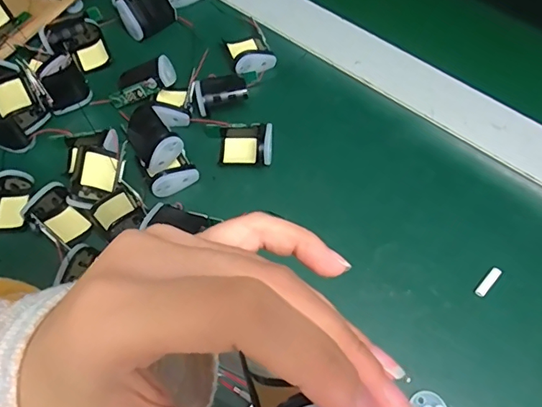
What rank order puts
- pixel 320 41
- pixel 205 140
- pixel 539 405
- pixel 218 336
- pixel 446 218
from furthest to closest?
pixel 320 41
pixel 205 140
pixel 446 218
pixel 539 405
pixel 218 336

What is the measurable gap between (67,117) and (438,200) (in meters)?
0.306

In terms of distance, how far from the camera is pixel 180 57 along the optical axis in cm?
40.1

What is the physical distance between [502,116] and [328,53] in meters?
0.151

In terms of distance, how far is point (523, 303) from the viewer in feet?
1.015

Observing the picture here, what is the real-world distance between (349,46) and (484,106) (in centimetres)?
12.4

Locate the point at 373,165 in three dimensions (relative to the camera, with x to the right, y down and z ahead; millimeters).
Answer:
(80, -30, 362)

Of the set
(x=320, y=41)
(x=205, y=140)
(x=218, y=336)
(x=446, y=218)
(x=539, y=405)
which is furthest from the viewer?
(x=320, y=41)

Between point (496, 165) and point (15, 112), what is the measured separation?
37.6 centimetres

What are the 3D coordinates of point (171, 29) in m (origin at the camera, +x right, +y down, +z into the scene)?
(-0.092, -0.161, 0.430)

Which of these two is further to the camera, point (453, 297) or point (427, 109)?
point (427, 109)

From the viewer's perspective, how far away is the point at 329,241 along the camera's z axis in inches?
13.18

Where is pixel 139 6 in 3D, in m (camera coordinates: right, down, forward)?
(-0.117, -0.174, 0.414)

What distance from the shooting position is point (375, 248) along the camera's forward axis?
1.093ft

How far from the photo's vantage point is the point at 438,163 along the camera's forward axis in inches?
14.05

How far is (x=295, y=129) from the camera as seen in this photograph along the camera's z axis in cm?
37.7

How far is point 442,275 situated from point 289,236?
0.636ft

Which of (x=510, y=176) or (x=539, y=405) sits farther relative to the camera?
(x=510, y=176)

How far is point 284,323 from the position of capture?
0.100 meters

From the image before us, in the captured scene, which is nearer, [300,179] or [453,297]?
[453,297]

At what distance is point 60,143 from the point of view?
1.211 feet

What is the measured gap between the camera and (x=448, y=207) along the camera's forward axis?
1.120ft

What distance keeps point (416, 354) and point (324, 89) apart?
0.219 meters
